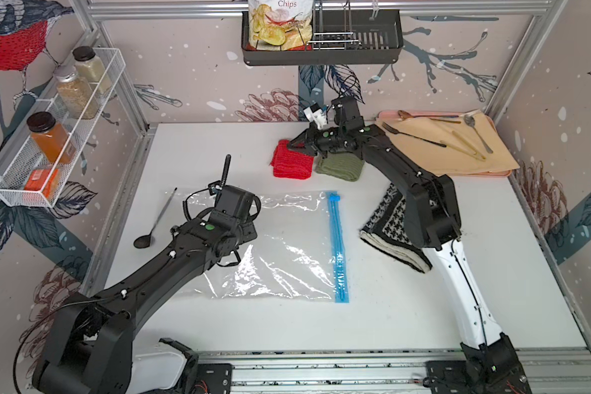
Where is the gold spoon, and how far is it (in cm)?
(403, 114), 124.7 cm
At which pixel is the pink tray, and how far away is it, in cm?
(397, 114), 125.0 cm
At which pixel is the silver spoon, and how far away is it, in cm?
(469, 120), 122.8 cm
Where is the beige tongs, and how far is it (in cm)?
(476, 152), 114.5 cm
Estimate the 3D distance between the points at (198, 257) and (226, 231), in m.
0.074
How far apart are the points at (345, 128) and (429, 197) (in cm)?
26.4
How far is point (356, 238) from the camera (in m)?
0.959
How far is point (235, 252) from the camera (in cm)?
76.5
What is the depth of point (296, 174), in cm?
107.9
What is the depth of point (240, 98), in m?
1.231
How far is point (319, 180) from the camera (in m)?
1.085
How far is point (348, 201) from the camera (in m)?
1.034
